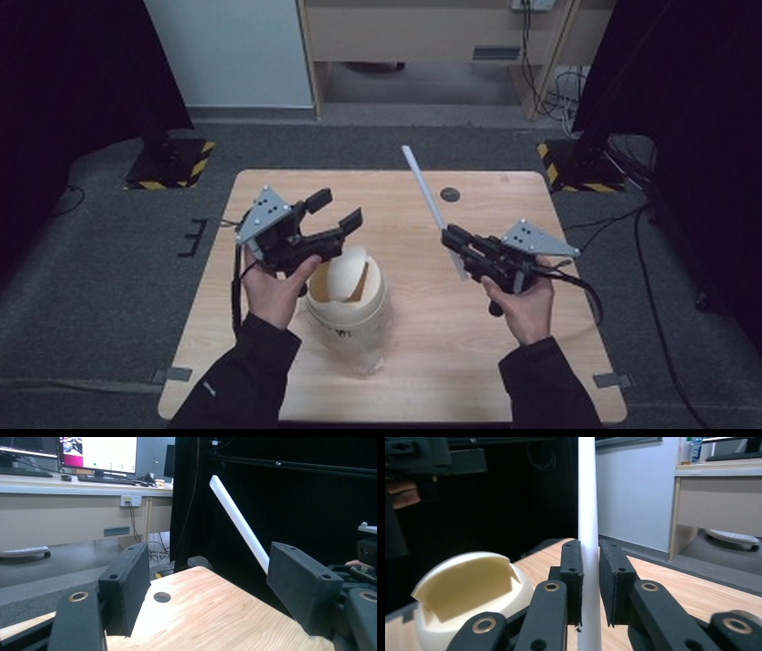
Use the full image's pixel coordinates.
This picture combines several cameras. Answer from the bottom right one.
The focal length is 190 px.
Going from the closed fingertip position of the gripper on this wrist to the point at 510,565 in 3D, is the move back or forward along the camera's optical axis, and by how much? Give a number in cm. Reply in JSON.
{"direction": "forward", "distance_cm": 10.5}

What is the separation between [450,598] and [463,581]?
21 millimetres

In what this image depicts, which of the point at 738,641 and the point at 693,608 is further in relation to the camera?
the point at 693,608

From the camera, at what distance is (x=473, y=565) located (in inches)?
7.85

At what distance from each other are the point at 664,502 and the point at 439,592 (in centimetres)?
155.0

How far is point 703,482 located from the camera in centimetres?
125.4

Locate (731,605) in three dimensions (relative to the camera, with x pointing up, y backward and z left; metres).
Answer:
(-0.117, -0.361, -0.299)

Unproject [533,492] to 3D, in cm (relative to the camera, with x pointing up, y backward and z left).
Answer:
(38.8, -147.1, 30.5)

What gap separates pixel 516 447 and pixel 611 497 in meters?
0.928

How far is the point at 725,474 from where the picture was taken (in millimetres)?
1148

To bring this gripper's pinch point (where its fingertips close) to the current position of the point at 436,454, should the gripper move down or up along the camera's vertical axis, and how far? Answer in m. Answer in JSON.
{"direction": "up", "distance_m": 0.074}

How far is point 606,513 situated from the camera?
6.333ft

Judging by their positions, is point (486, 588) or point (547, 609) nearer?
point (547, 609)

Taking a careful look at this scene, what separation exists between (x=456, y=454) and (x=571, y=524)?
1590 millimetres

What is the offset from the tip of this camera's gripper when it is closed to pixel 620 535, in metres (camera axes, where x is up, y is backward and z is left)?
(0.087, -1.788, -0.453)

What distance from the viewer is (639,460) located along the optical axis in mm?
1478

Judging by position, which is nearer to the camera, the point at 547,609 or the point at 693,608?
the point at 547,609

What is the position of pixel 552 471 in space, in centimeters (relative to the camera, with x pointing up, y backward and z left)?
(57.3, -153.0, 16.3)

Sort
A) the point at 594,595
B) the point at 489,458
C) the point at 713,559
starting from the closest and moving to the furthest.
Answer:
the point at 594,595
the point at 489,458
the point at 713,559

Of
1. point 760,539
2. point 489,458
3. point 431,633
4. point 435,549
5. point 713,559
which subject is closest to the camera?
point 431,633

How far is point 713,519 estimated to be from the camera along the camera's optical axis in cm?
128.8

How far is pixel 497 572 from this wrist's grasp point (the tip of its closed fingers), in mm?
137

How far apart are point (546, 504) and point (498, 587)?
1.417 meters

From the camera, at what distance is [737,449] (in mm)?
1655

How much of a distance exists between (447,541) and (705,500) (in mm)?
1670

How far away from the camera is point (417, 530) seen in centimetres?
104.7

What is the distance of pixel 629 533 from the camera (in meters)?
1.813
